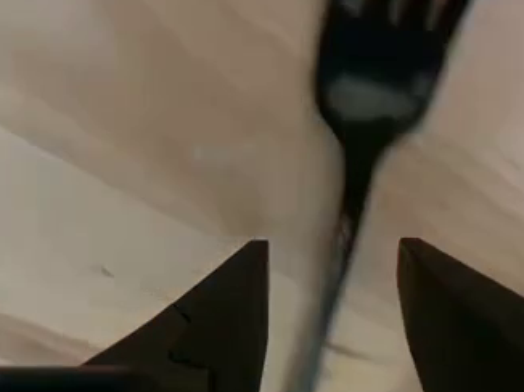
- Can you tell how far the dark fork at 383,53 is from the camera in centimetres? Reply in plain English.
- The dark fork at 383,53 has a depth from the camera of 9.5 centimeters.
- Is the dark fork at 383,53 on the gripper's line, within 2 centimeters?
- No
